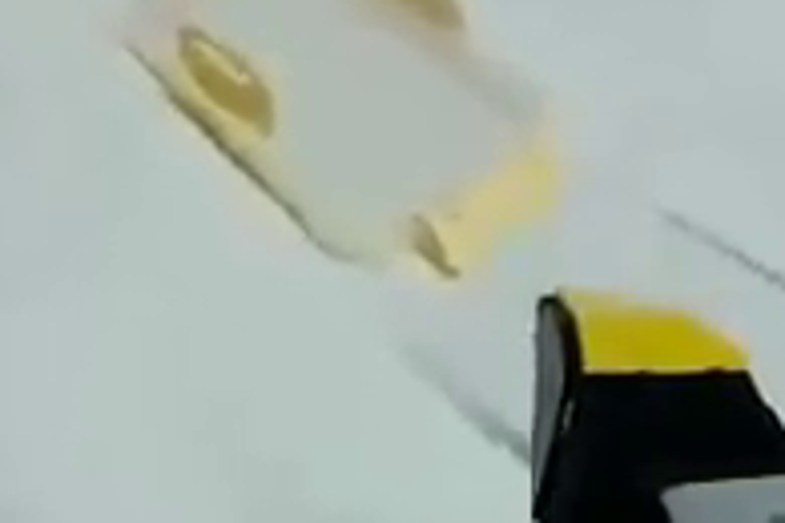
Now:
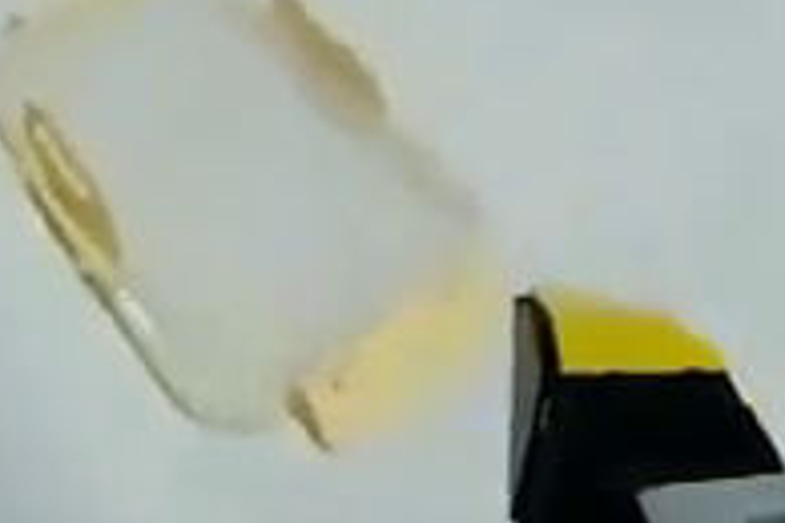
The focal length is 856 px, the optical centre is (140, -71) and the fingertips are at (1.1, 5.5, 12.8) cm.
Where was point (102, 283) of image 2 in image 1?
[249, 158]
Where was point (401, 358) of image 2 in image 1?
[499, 211]
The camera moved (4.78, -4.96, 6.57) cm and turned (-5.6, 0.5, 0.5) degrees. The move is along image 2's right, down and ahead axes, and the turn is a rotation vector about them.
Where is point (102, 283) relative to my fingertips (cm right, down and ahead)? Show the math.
Same point in image 1: (249, 158)
Lens distortion: large, but it mostly cancels out here
With the camera's turn undone = (249, 158) rotated by (5.6, -0.5, -0.5) degrees = (241, 69)
Disparity in y = 69 - 283 = -214 px
Pixels from centre = 69 - (-71) = 140 px
Depth = (focal length * move down - pixels from centre * move ahead) / disparity = (856 * (-4.96) - 140 * 6.57) / (-214) = (-4245.76 - 919.8) / (-214) = -5165.56 / (-214) = 24.1 cm
Right of the camera ≈ -1.2 cm
Down from the camera ≈ 10.7 cm
From the fingertips = (right, down, depth) - fingertips = (-1.2, 10.7, 24.1) - (1.1, 5.5, 12.8) = (-2.3, 5.2, 11.3) cm
Between the fingers? no
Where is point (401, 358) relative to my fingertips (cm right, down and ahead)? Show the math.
Same point in image 1: (499, 211)
Lens distortion: too large to triangulate
Depth ≈ 20.4 cm
Right of the camera ≈ 7.1 cm
Down from the camera ≈ 11.7 cm
From the fingertips = (right, down, depth) - fingertips = (7.1, 11.7, 20.4) - (1.1, 5.5, 12.8) = (6.0, 6.2, 7.6) cm
Between the fingers? no
